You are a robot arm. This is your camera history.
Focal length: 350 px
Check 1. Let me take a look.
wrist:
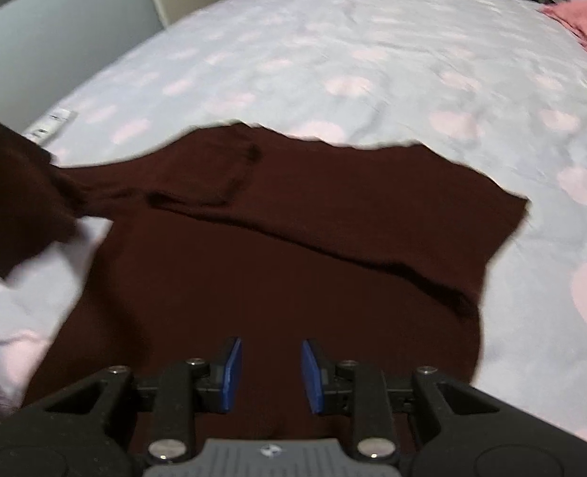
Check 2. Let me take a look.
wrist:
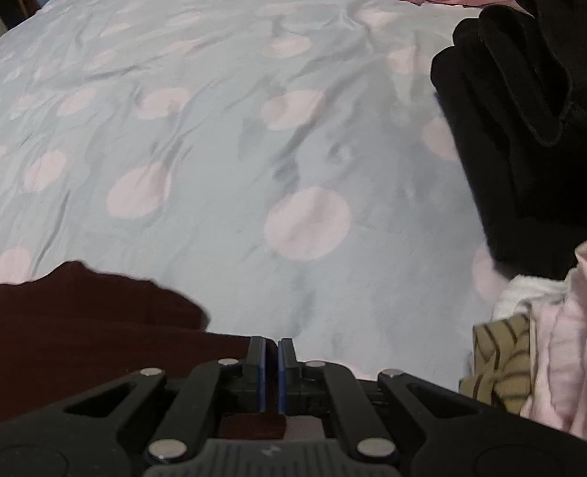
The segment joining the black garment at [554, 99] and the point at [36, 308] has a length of 453 millimetres.
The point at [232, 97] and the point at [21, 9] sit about 4025 millimetres from each other.
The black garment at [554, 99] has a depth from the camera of 177 millimetres.
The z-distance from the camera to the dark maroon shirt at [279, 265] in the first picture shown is 294 millimetres.
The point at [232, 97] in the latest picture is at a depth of 395 millimetres.
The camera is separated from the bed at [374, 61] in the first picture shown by 563 millimetres.
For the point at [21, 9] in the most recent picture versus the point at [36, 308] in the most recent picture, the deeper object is the point at [21, 9] in the most recent picture.
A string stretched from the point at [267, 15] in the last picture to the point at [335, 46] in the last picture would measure 169 millimetres.
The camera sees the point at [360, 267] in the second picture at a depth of 271 millimetres.
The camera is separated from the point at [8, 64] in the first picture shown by 1159 millimetres.
